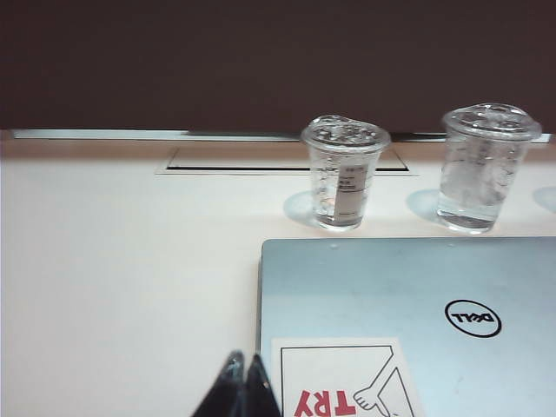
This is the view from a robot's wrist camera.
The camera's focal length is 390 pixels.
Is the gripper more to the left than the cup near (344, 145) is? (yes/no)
Yes.
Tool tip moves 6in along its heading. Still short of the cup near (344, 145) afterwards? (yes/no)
Yes.
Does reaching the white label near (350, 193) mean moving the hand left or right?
Looks like right.
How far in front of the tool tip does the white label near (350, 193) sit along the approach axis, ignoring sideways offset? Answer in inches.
The white label near (350, 193) is 12in ahead.
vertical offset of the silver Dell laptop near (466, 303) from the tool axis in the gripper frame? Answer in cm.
The up/down offset of the silver Dell laptop near (466, 303) from the tool axis, in the end effector's frame, is 14cm down.
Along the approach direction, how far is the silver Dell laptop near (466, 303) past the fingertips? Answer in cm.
I'd say 18cm.
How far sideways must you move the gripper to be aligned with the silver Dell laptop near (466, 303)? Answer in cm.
15cm to the right to line up with the silver Dell laptop near (466, 303).
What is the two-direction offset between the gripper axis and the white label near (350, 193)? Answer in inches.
The sideways and vertical offset from the gripper's axis to the white label near (350, 193) is 3in to the right and 4in down.
